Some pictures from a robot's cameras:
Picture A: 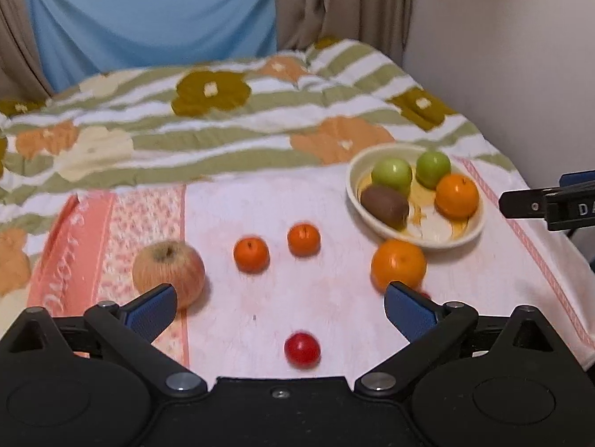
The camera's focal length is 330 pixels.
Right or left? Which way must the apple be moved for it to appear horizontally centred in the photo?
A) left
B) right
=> A
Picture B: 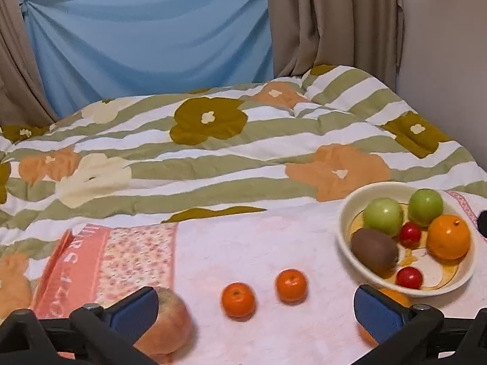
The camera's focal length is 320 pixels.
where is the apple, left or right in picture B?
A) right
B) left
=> B
